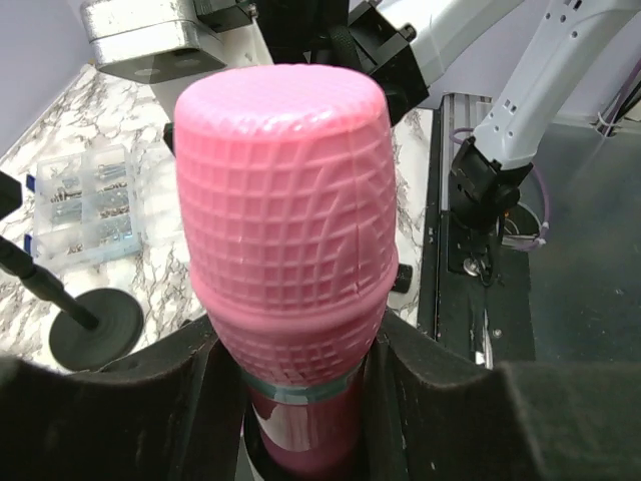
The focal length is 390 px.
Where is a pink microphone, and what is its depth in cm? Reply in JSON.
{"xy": [285, 159], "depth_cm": 5.7}
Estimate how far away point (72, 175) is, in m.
0.634
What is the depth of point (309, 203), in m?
0.060
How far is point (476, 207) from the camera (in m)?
0.533
